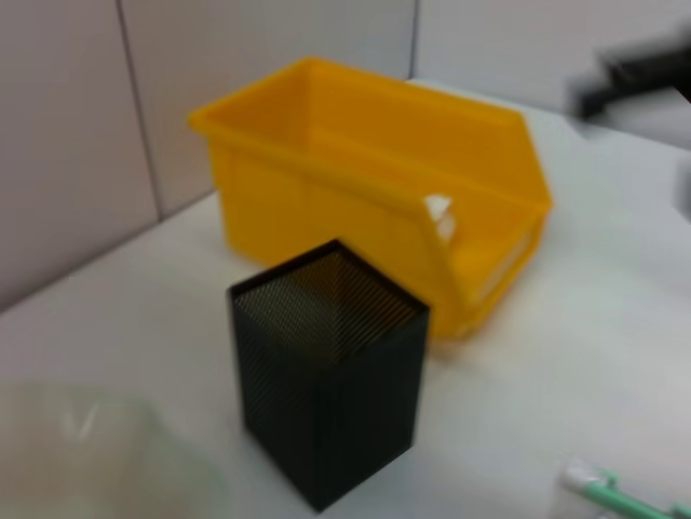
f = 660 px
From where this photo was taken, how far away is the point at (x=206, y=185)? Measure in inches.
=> 22.9 in
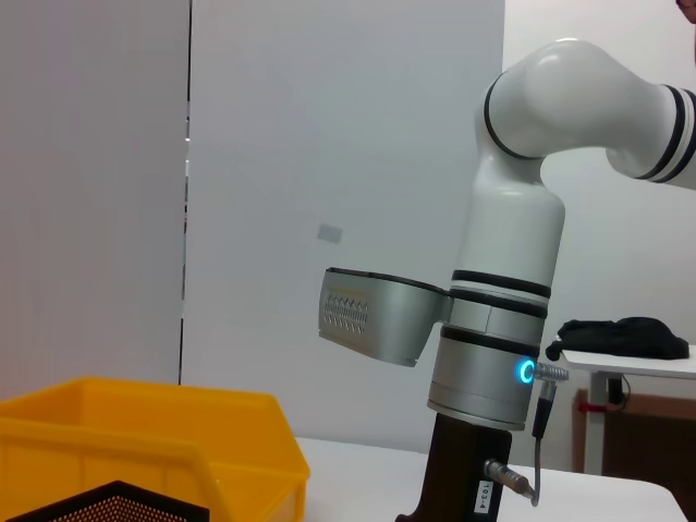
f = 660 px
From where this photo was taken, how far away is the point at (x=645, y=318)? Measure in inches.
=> 82.3 in
